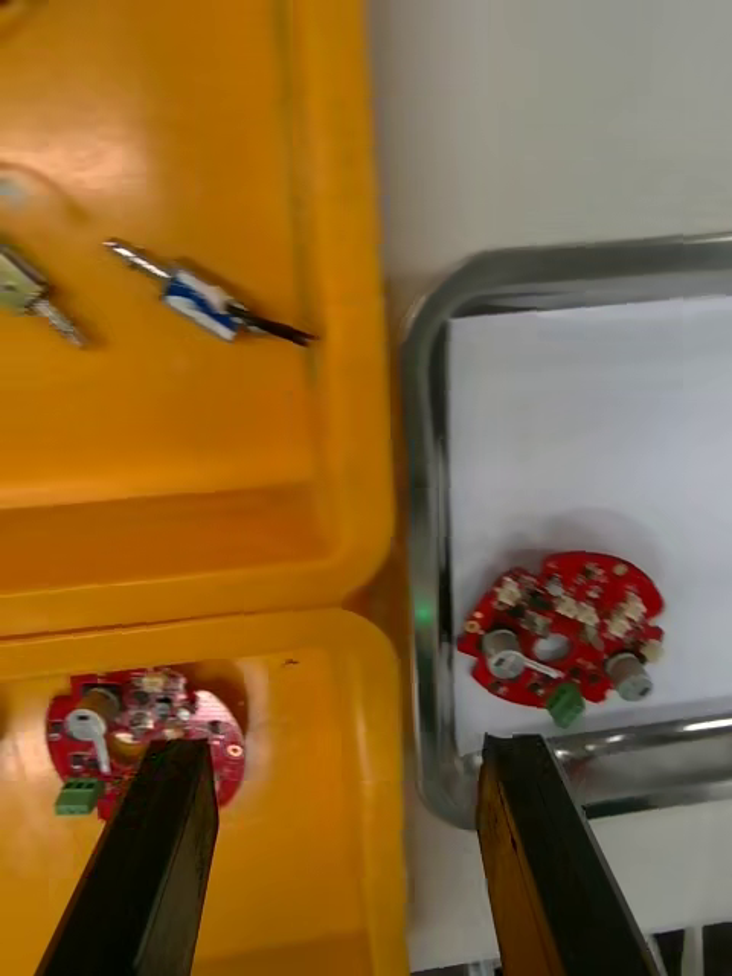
Q1. How far away does the metal tray near (679, 760) sit from the point where this was shot (m)? Leave out the unit.
A1. 0.293

Q2. What is the depth value of the round red circuit board near (575, 618) (m)? Leave out the unit.
A2. 0.263

Q3. From this photo, how wide is the round red circuit board near (575, 618) (m)? Leave out the unit.
A3. 0.088

